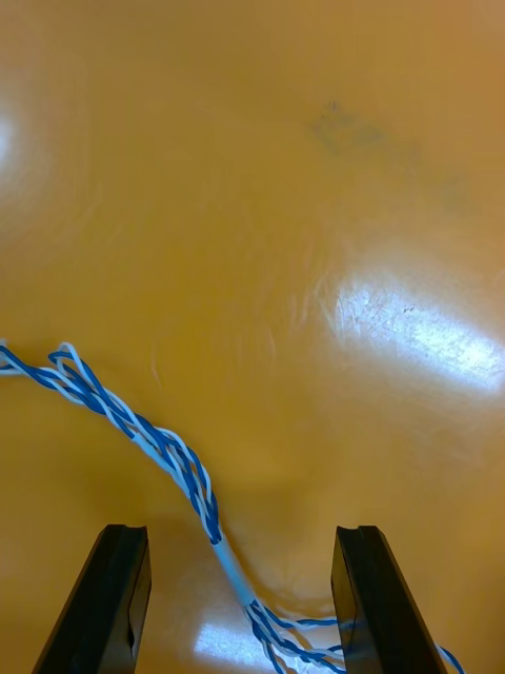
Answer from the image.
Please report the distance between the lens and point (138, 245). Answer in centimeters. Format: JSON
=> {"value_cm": 10.5}
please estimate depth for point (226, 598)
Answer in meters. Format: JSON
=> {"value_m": 0.118}
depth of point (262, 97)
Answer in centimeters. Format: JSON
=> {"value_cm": 10.6}
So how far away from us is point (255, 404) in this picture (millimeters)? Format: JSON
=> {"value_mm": 114}
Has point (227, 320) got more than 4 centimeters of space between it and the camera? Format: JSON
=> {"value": true}
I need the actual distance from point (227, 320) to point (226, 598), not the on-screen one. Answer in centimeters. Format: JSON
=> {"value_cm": 8.0}
